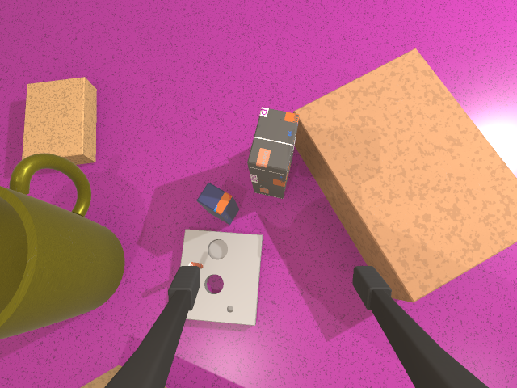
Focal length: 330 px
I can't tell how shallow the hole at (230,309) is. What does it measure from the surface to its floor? roughly 4 mm
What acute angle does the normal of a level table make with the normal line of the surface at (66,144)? roughly 0 deg
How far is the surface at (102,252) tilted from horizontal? roughly 87 deg
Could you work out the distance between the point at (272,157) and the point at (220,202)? roughly 52 mm
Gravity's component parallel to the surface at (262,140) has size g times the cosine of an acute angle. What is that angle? roughly 90 deg
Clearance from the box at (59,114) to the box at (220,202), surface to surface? roughly 116 mm
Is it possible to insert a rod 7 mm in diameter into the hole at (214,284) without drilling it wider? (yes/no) yes
